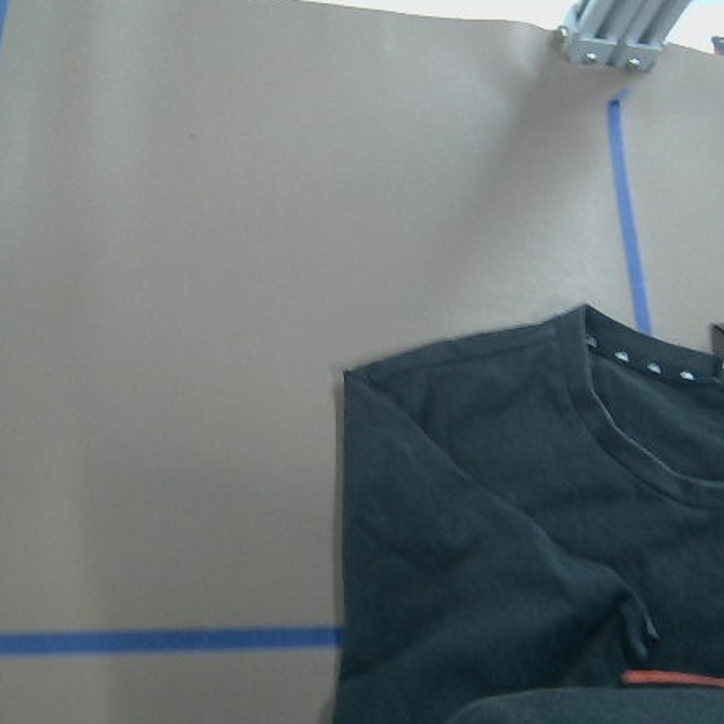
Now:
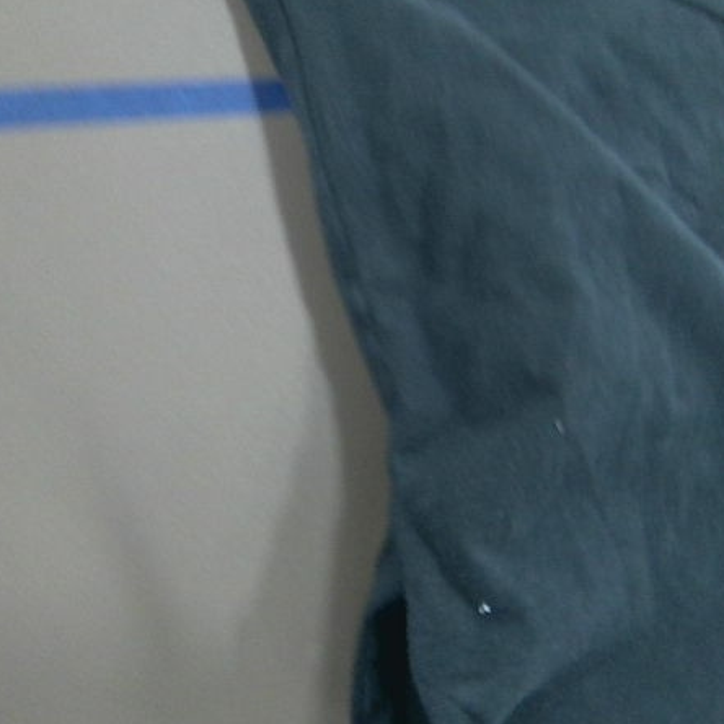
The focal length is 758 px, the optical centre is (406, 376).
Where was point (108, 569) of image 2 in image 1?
out of view
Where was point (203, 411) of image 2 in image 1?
out of view
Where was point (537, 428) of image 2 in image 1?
out of view
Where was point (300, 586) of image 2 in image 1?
out of view
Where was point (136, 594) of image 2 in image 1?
out of view
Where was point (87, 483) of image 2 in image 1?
out of view
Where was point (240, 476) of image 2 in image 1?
out of view
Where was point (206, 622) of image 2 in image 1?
out of view
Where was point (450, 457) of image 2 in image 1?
out of view
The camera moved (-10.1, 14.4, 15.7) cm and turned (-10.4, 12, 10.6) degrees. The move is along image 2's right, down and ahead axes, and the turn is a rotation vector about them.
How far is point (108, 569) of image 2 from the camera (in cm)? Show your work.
In image 1: out of view, so can't triangulate
Estimated depth ~ 16.9 cm
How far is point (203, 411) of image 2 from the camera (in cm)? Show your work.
In image 1: out of view, so can't triangulate
Estimated depth ~ 18.3 cm
